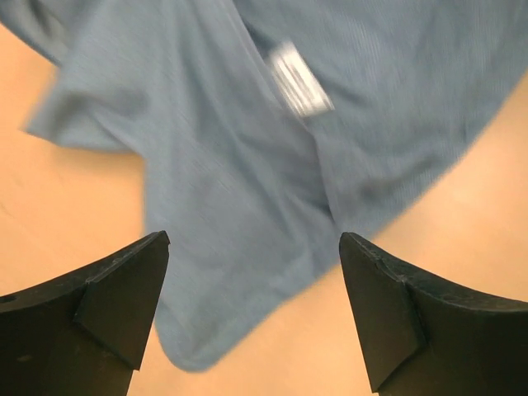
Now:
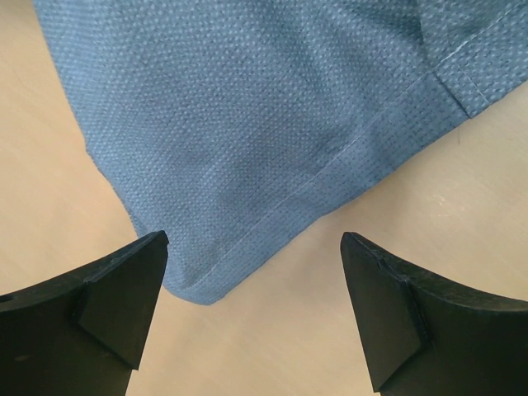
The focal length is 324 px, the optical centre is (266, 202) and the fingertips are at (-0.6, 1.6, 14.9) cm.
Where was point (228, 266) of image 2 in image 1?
[224, 338]
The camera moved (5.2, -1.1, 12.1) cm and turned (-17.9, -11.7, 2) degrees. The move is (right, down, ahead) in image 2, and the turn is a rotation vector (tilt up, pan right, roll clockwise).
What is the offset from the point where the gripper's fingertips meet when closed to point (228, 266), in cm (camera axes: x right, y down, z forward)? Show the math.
Match in image 1: (224, 338)
Lens distortion: small
Corrected for the turn = (224, 338) rotated by (17.9, 11.7, -2) degrees = (294, 229)
Parallax in x = 294 - 228 = 66 px
Pixels from centre = 294 - 266 = 28 px
Depth = (focal length * move right - pixels from centre * move ahead) / parallax = (324 * 5.2 - 28 * 12.1) / 66 = (1684.8 - 338.8) / 66 = 1346 / 66 = 20.4 cm
Right of the camera = (x - centre x) * depth / focal length = (228 - 266) * 20.4 / 324 = -2.4 cm
Down from the camera = (y - centre y) * depth / focal length = (266 - 202) * 20.4 / 324 = 4.0 cm
From the fingertips = (right, down, depth) - fingertips = (-2.4, 4.0, 20.4) - (-0.6, 1.6, 14.9) = (-1.8, 2.4, 5.5) cm
If I closed now, would that point be between the fingertips? no
